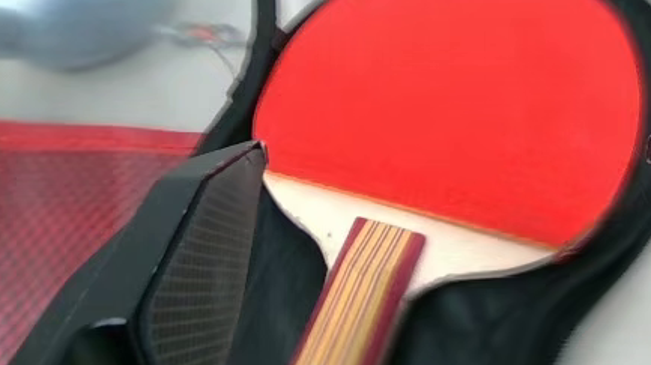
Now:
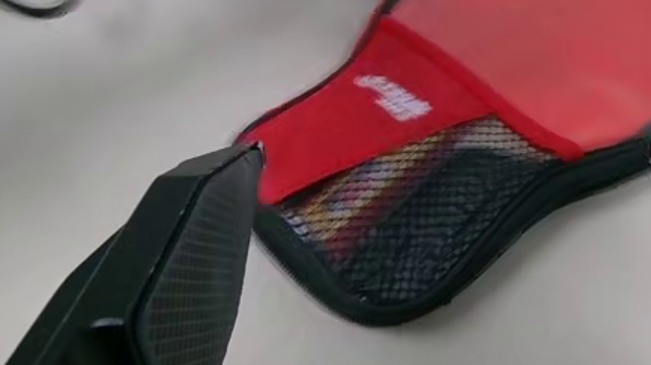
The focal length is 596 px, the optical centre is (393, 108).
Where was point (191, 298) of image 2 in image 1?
on the gripper
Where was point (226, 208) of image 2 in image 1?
on the gripper
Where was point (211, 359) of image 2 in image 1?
on the gripper
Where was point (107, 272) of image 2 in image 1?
on the gripper
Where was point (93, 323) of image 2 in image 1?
on the gripper
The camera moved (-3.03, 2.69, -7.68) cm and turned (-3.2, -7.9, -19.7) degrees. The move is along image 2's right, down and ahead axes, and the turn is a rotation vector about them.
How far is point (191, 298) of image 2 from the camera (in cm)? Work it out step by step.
Match in image 1: it moves with the camera, so can't triangulate
Estimated depth ~ 7.2 cm
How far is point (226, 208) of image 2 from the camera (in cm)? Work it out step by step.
Match in image 1: it moves with the camera, so can't triangulate
Estimated depth ~ 8.5 cm
